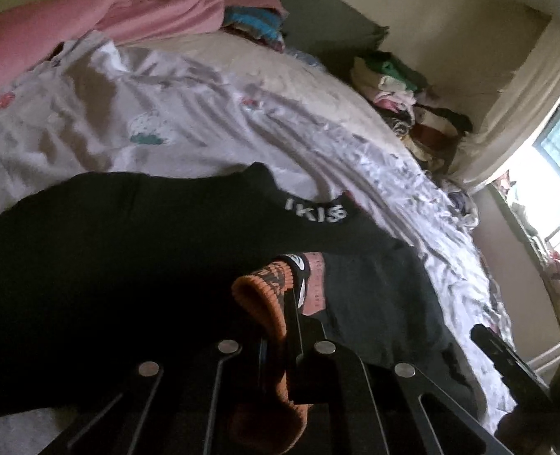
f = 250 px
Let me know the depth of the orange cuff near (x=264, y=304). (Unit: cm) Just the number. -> 10
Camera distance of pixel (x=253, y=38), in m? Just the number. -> 1.15
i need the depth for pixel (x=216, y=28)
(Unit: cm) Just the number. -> 92
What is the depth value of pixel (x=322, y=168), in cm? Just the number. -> 39
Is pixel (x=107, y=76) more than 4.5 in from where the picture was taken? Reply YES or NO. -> YES.
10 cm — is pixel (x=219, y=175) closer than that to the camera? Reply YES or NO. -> NO.
